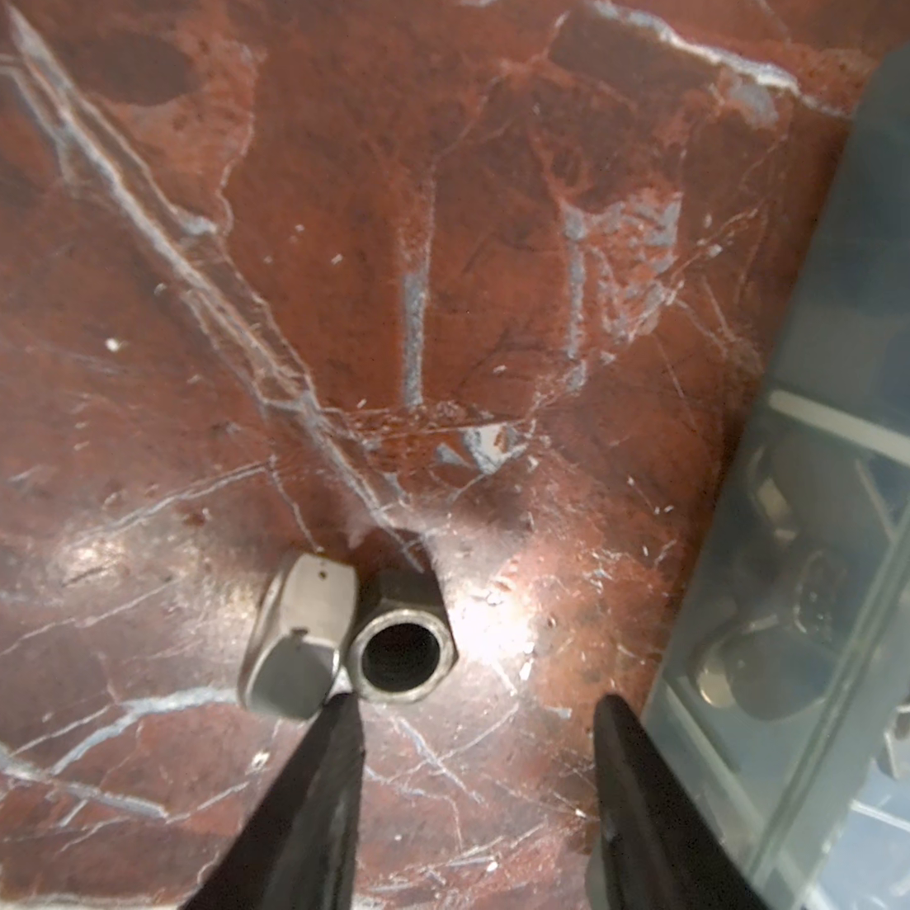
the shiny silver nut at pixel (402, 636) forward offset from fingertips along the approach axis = 0.02 m.
